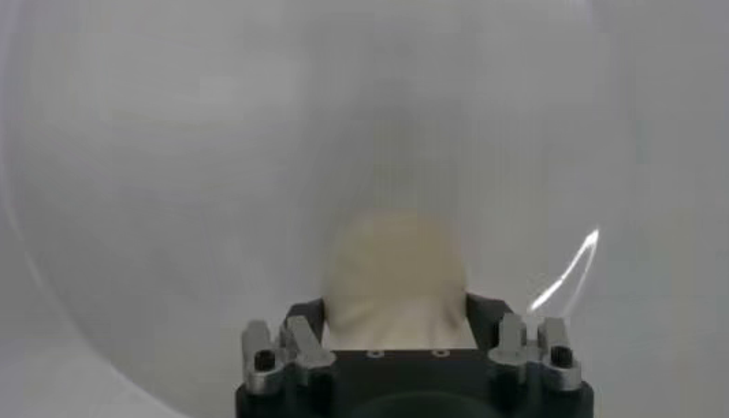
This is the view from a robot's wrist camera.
Question: The bun located at (397, 265) to the plate located at (211, 152), how far? Tell me briefly.
Answer: My estimate is 4.4 inches.

Question: Farther one, the bun located at (397, 265) or the surface at (338, 380)? Tell me briefly.
Answer: The bun located at (397, 265) is the more distant one.

Question: Kindly provide the distance between the surface at (680, 295) and the surface at (409, 200). Tell me briefly.
Answer: That's roughly 8.5 inches.

Question: Estimate the distance that separates the surface at (178, 78) and the surface at (454, 234). Tell me briefly.
Answer: Straight line: 6.7 inches.

Question: What's the depth of the plate located at (211, 152) in this frame? Tell me briefly.
Answer: About 9.0 inches.

Question: Please determine how far apart the surface at (338, 380) and the surface at (167, 194) are. Tell me briefly.
Answer: It comes to 5.2 inches.

Question: I'm trying to figure out if the surface at (167, 194) or the surface at (680, 295) is closer to the camera. Which? Tell me briefly.
Answer: That's the surface at (167, 194).

